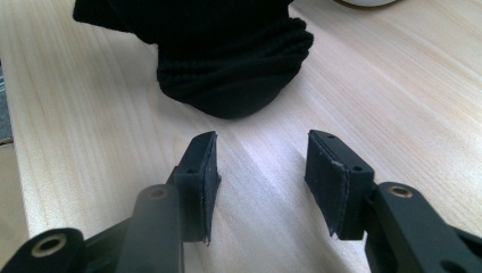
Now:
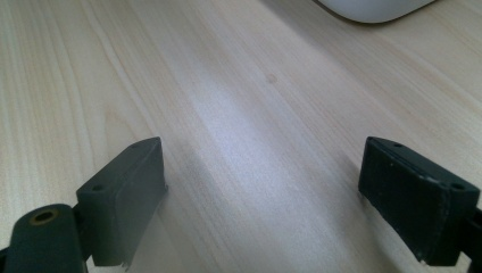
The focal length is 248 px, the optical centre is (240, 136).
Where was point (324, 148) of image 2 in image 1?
[335, 107]
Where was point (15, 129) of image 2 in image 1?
[68, 101]
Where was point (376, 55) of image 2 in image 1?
[376, 33]
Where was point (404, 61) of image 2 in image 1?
[400, 37]
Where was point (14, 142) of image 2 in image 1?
[68, 111]
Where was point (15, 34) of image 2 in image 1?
[58, 26]
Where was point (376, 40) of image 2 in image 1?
[376, 21]
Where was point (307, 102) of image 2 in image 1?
[318, 72]
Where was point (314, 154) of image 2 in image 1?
[326, 112]
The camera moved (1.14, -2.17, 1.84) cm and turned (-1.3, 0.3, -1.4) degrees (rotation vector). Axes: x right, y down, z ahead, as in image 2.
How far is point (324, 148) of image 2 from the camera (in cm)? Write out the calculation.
Match in image 1: (335, 107)
Lens distortion: small
With the camera's turn undone = (335, 107) rotated by (1.3, -0.3, 1.4) degrees = (335, 104)
Shift in y = 104 − 148 = -44 px
Pixels from centre = 104 − 136 = -32 px
Depth = (focal length × move down − pixels from centre × move ahead) ÷ shift = (248 × (-2.17) − (-32) × 1.84) ÷ (-44) = (-538.16 − (-58.88)) ÷ (-44) = -479.28 ÷ (-44) = 10.9 cm
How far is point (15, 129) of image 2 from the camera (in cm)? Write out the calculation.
Match in image 1: (68, 101)
Lens distortion: small
With the camera's turn undone = (68, 101) rotated by (1.3, -0.3, 1.4) degrees = (66, 91)
Shift in x = 66 − 15 = 51 px
Pixels from centre = 66 − 240 = -174 px
Depth = (focal length × move right − pixels from centre × move ahead) ÷ shift = (248 × 1.14 − (-174) × 1.84) ÷ 51 = (282.72 − (-320.16)) ÷ 51 = 602.88 ÷ 51 = 11.8 cm
